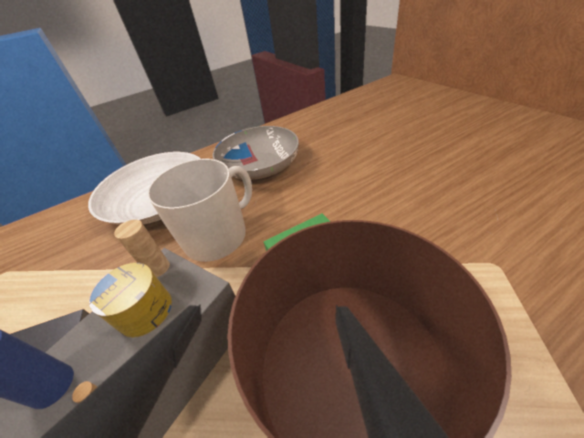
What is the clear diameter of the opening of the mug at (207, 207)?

~9 centimetres

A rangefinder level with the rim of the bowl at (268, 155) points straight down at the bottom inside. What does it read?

~3 centimetres

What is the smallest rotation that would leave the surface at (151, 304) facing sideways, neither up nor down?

~0 degrees

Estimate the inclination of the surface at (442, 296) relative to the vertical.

~0 degrees

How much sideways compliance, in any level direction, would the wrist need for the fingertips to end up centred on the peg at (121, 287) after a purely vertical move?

~13 centimetres

